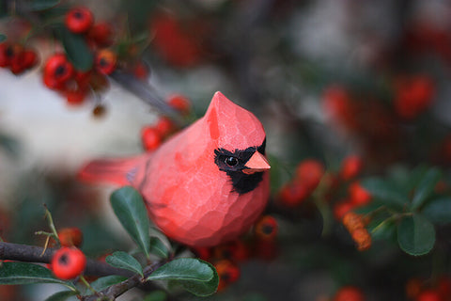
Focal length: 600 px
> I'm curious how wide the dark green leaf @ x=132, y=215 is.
about 7 mm
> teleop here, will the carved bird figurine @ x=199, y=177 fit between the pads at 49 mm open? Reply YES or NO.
YES
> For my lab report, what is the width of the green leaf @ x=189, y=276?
about 7 mm
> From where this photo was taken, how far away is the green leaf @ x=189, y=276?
about 128 mm
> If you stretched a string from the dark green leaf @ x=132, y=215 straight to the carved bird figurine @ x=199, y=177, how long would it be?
about 20 mm
